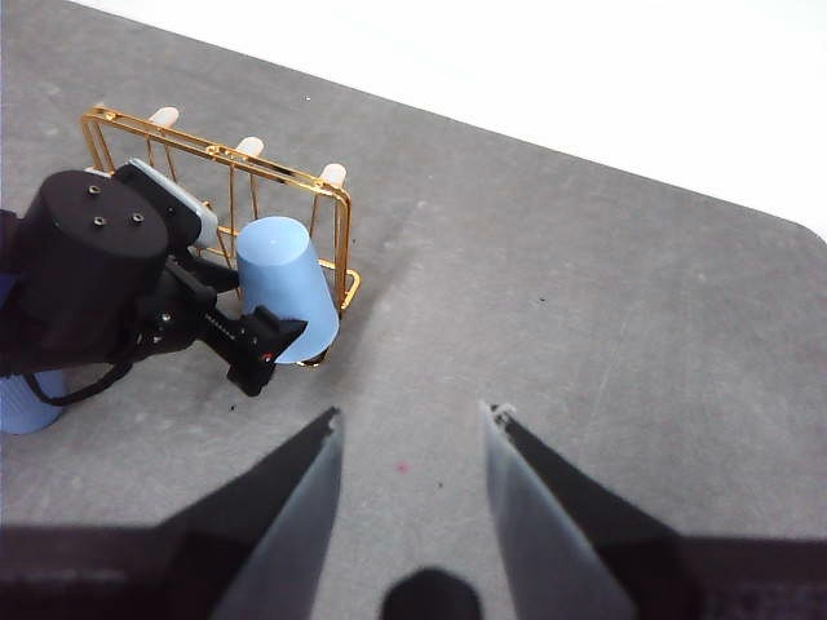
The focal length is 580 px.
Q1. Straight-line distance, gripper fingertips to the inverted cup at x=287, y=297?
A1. That's about 337 mm.

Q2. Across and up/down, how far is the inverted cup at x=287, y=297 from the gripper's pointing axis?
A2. Move the gripper 105 mm to the left and 84 mm down.

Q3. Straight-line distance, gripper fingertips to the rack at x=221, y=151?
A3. That's about 394 mm.

